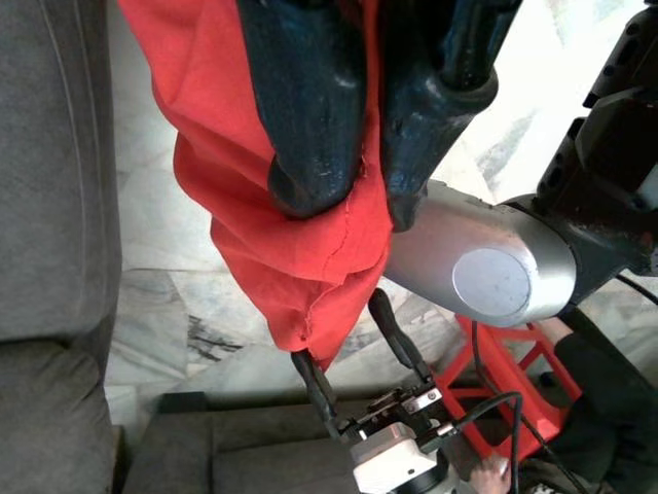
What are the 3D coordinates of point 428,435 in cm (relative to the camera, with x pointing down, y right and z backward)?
(13.2, 6.6, -27.9)

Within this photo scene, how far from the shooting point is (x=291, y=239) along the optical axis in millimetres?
81

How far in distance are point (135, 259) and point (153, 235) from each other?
0.273ft

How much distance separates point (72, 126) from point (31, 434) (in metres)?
0.34

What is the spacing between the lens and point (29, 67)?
34.4 centimetres

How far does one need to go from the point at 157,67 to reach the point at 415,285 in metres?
0.26

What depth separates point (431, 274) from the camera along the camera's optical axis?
313mm

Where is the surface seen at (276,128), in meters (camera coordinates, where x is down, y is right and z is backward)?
(-0.018, -0.009, -0.062)

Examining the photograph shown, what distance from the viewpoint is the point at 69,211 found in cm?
43.8

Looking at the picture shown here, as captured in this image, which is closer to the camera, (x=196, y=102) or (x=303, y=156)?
(x=303, y=156)

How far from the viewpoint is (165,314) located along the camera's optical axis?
1.07 metres

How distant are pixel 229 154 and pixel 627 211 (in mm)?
244

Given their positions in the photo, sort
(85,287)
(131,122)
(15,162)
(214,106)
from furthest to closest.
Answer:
(131,122), (85,287), (15,162), (214,106)

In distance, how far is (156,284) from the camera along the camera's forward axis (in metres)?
1.01

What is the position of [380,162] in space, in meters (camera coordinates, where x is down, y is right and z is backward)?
(-0.014, 0.008, -0.068)

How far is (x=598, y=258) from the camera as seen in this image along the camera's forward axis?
267mm

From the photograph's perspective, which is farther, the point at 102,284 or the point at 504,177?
the point at 504,177

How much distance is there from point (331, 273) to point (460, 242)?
0.23m

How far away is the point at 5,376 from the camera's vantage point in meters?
0.45

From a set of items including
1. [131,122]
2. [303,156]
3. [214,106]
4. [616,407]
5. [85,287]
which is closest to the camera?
[303,156]

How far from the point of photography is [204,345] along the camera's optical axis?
1173 mm

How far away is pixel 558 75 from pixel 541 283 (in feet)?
2.83

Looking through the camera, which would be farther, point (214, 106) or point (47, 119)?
point (47, 119)
